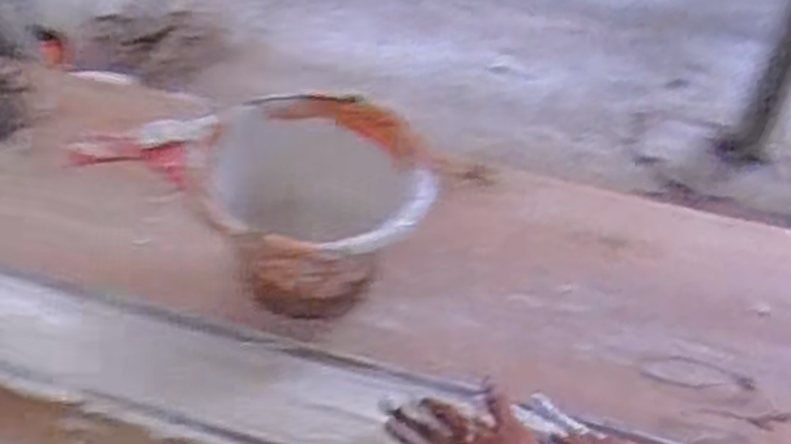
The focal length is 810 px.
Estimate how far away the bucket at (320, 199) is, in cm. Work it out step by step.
Endpoints: (202, 202), (434, 202)
Physical size ~ 25.6 cm
Apparent size = 434 - 202 = 232 px
Depth = focal length * physical size / apparent size = 810 * 25.6 / 232 = 89.4 cm
